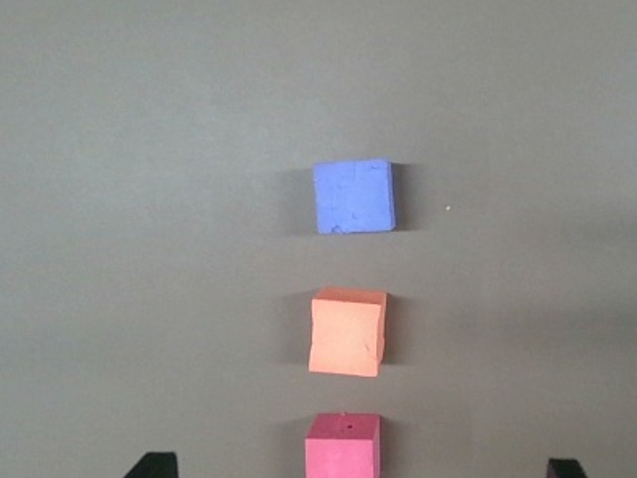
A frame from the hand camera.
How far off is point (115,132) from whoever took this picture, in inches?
23.9 in
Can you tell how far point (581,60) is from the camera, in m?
0.525 m
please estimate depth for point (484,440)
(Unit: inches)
22.4 in
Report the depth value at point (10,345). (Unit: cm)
64.6 cm
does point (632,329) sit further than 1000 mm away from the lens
No
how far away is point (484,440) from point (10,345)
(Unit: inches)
18.4 in
